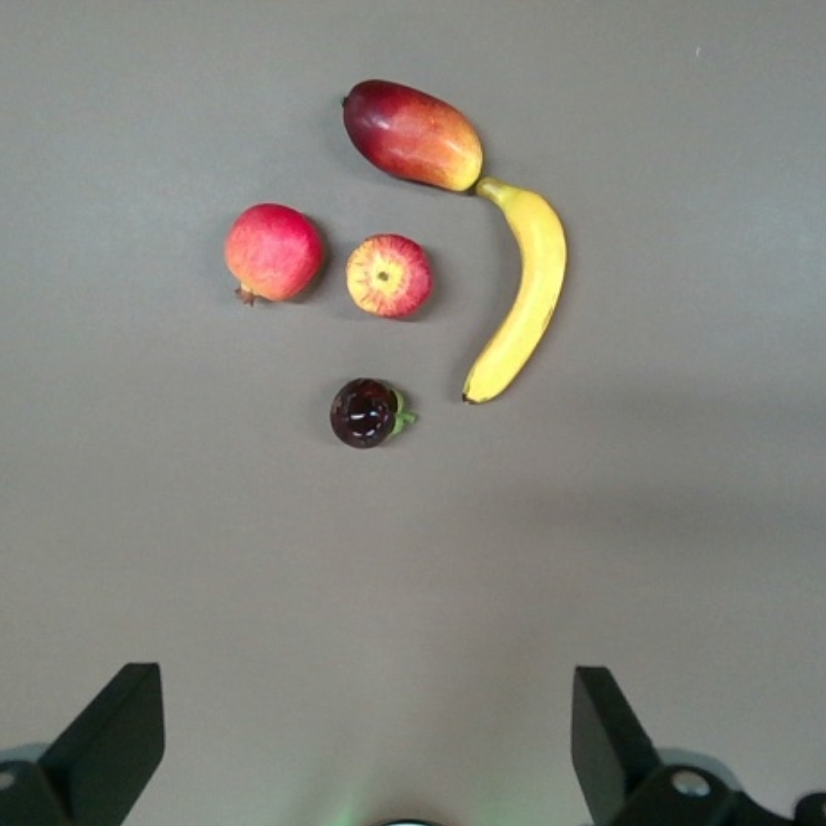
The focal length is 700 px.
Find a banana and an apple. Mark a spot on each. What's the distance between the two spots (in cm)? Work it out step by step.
Banana: pixel (538, 233), depth ≈ 57.4 cm
Apple: pixel (387, 269), depth ≈ 56.4 cm
Difference in the image plane ≈ 12.8 cm
Depth difference = 57.4 − 56.4 = 1.0 cm
Total distance = √(difference in the image plane² + depth difference²) = √(12.8² + 1.0²) = 12.8 cm
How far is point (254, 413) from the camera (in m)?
0.66
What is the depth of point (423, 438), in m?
0.65
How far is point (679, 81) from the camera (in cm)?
57.5
